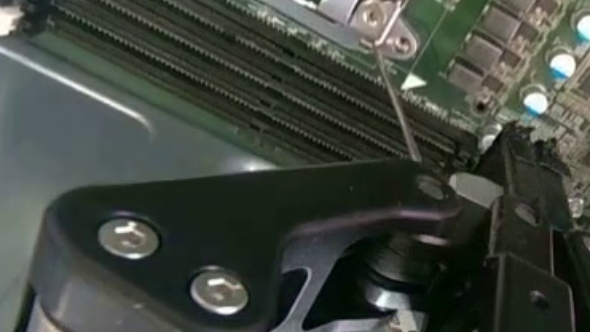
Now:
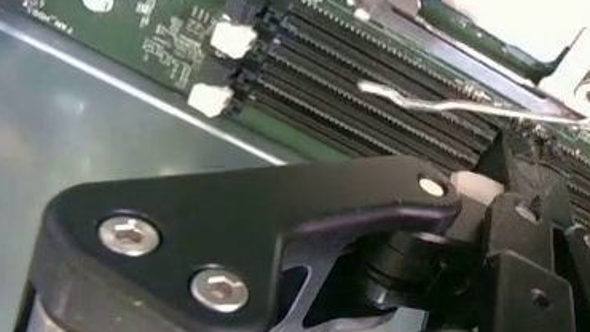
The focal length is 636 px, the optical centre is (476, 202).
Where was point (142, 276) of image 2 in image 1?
on the gripper
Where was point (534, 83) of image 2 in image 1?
[316, 4]
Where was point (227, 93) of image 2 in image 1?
[14, 14]
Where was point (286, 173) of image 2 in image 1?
on the gripper
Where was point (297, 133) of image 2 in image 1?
[104, 61]
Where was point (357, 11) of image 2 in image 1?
out of view
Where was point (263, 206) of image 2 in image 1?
on the gripper
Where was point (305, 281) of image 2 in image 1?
on the gripper
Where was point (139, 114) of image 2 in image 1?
out of view
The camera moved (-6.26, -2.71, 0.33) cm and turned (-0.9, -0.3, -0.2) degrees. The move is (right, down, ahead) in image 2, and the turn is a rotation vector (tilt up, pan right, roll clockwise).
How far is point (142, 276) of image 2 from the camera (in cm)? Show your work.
In image 1: it moves with the camera, so can't triangulate
Depth ~ 6.6 cm
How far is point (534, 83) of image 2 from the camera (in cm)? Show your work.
In image 1: (316, 4)
Lens distortion: small
Without the rotation = (316, 4) rotated by (0.9, 0.3, 0.2) degrees = (319, -7)
Shift in x = 319 - 534 = -215 px
Pixels from centre = 319 - 476 = -157 px
Depth = (focal length * move right - pixels from centre * move ahead) / shift = (636 * (-6.26) - (-157) * 0.33) / (-215) = (-3981.36 - (-51.81)) / (-215) = -3929.55 / (-215) = 18.3 cm
